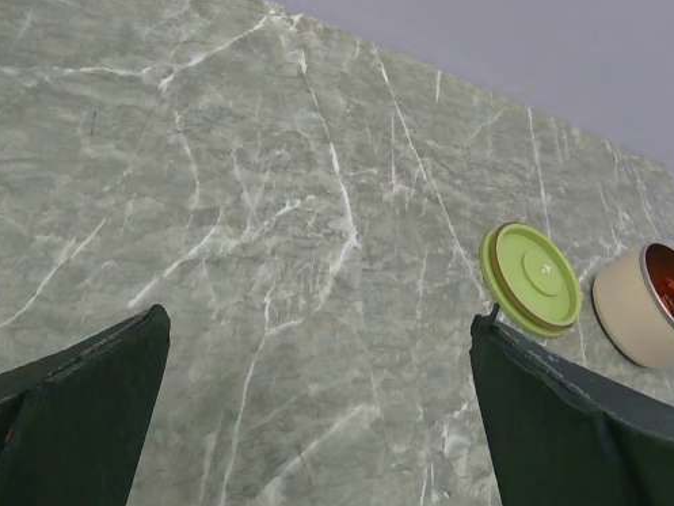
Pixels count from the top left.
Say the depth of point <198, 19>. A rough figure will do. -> 449 mm
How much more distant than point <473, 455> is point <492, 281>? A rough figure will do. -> 95 mm
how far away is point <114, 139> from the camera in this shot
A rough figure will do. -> 349 mm
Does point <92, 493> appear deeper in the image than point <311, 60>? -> no
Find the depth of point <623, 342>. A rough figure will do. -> 503 mm
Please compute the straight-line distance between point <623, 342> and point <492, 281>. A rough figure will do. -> 157 mm
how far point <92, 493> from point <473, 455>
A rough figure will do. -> 311 mm
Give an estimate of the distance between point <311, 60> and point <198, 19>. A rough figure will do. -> 106 mm
